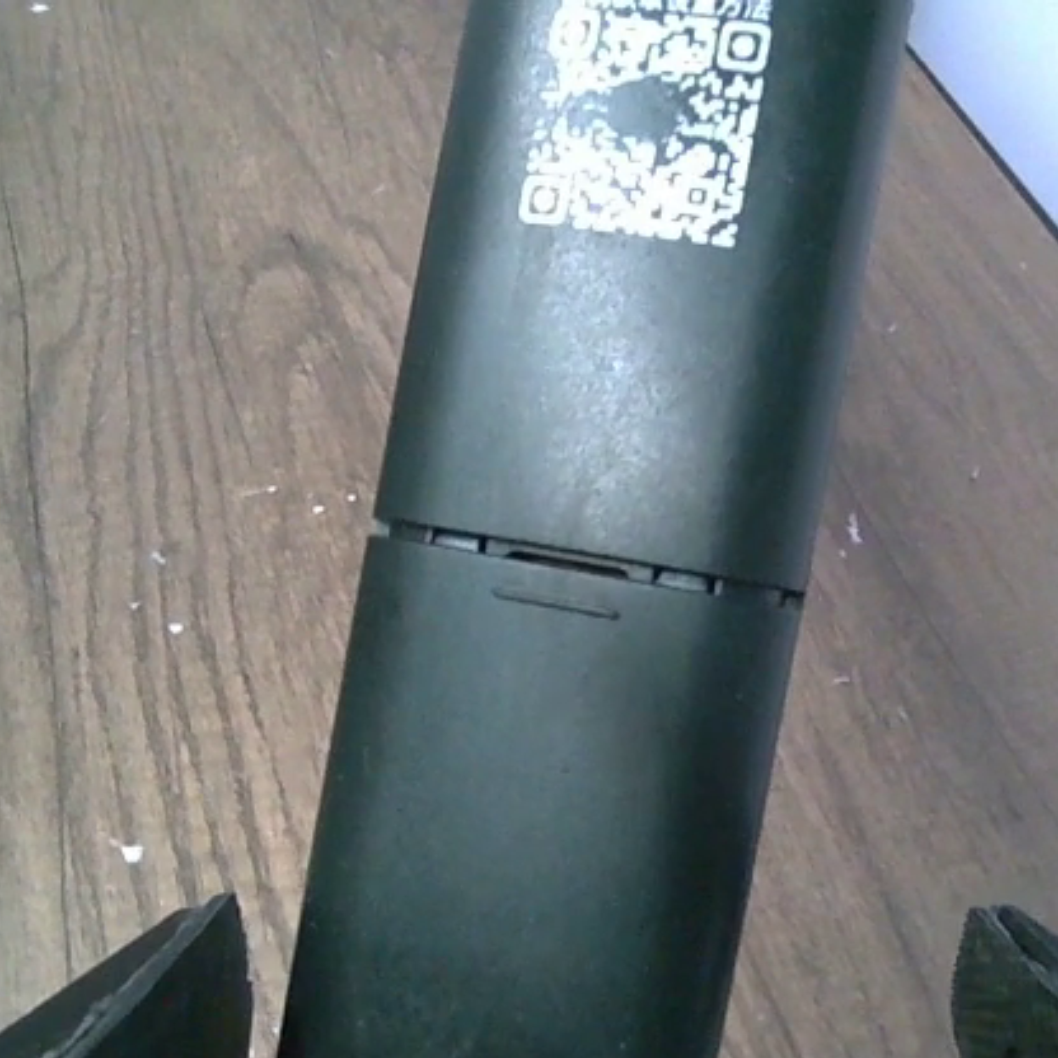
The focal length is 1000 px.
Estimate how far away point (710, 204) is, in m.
0.08
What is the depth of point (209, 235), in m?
0.39
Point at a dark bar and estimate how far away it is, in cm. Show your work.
Location: (588, 558)
Edge pixels: (365, 568), (791, 646)
Size in the image = sqrt((791 - 365)^2 + (646 - 568)^2) = 433 px
Actual size: about 3.8 cm
Distance from the camera = focal length * actual size / size in the image = 1000 * 3.8 / 433 = 8.8 cm
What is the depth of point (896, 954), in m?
0.30
